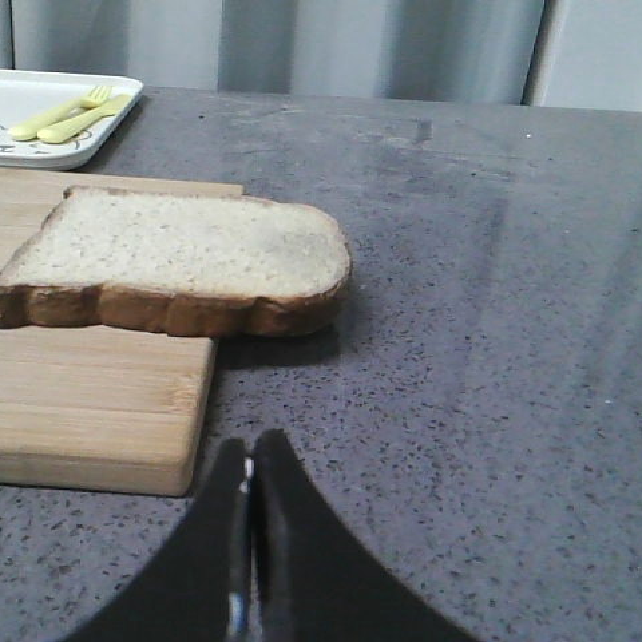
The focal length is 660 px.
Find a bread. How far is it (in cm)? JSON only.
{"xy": [178, 261], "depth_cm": 26.8}
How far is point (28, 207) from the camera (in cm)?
35.1
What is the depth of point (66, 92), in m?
0.639
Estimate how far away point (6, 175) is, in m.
0.391
